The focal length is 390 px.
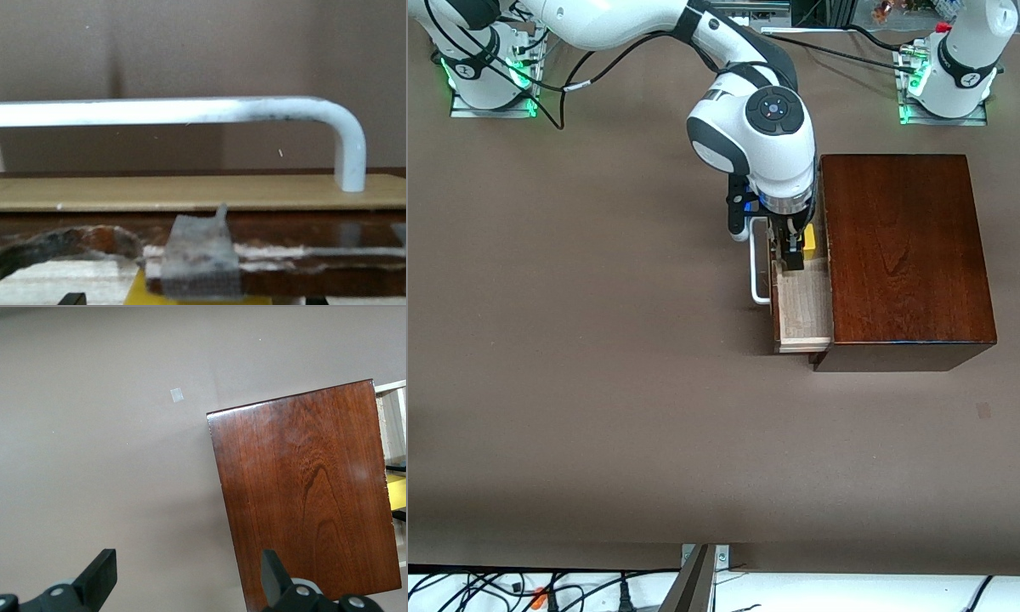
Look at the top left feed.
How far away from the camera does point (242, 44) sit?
0.860 feet

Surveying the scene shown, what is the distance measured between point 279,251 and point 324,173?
0.177 feet

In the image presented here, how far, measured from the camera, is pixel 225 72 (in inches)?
10.58

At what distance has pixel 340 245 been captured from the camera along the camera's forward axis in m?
0.102

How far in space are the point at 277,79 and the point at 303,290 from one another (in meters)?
0.190

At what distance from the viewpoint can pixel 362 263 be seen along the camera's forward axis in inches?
3.78

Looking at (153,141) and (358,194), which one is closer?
(358,194)

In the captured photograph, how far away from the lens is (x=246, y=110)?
119 mm

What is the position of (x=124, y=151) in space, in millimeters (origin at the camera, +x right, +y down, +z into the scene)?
(-58, -1, 294)

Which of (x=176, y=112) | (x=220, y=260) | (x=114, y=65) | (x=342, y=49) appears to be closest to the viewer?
(x=220, y=260)

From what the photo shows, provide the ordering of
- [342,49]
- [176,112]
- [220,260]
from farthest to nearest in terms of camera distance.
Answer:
[342,49]
[176,112]
[220,260]

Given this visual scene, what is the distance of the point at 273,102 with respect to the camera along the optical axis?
0.388 ft

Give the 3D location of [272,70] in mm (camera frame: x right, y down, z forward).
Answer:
(48, -56, 265)

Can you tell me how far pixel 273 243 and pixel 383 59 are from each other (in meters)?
0.202

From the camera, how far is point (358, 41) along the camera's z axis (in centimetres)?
25.3

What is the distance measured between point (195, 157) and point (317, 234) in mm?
186

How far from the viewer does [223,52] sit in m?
0.265

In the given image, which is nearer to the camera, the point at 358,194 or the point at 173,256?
the point at 173,256

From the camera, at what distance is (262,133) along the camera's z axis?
27.8cm

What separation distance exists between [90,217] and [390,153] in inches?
8.94

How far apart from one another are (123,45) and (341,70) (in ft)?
0.494

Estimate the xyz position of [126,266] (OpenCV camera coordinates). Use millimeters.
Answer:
(-34, 52, 175)

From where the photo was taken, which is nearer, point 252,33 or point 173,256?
point 173,256
